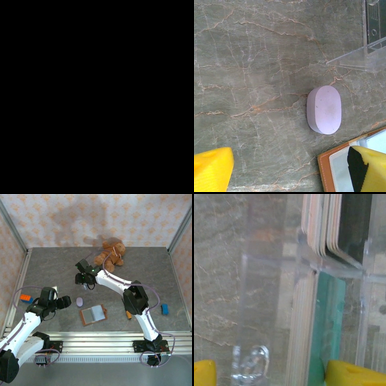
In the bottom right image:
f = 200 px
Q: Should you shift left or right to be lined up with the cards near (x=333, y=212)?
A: right
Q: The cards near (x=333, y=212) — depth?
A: 6.7 cm
